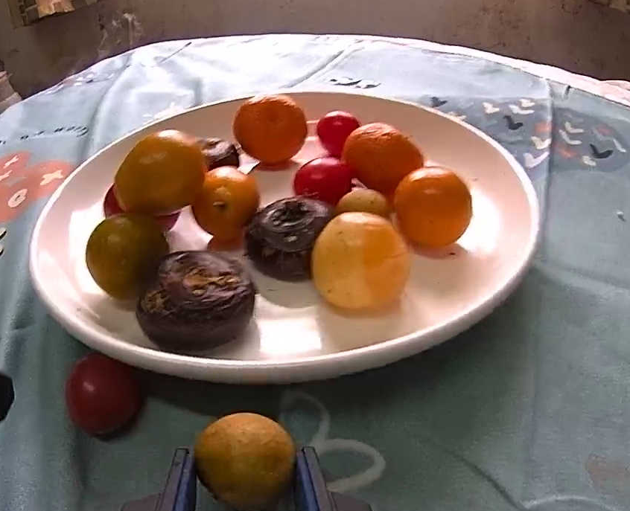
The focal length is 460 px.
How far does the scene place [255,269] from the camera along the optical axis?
209mm

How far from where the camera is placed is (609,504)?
113 millimetres

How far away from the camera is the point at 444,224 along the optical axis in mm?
201

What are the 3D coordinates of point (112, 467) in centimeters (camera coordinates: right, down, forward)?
(-7.1, 7.4, 13.8)

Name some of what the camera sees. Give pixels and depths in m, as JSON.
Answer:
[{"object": "red tomato", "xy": [103, 394], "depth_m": 0.142}, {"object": "small yellow-green fruit", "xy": [246, 461], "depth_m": 0.106}, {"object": "white plate", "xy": [494, 301], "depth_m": 0.148}]

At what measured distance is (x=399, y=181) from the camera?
0.744 feet

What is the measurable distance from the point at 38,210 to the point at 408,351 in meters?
0.26

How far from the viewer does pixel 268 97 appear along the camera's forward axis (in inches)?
10.93

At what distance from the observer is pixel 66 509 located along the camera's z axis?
124mm

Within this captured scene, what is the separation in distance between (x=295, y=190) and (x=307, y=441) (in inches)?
5.20

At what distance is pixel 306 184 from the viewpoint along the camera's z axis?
23.1 centimetres

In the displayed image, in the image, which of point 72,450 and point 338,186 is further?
point 338,186

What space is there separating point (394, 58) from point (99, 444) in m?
0.48

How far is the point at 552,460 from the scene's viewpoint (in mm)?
130

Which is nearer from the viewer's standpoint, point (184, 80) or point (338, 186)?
point (338, 186)

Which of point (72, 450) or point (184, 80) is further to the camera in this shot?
point (184, 80)

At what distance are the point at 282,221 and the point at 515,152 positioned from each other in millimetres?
177

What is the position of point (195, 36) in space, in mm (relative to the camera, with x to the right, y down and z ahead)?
(-285, -588, 1080)
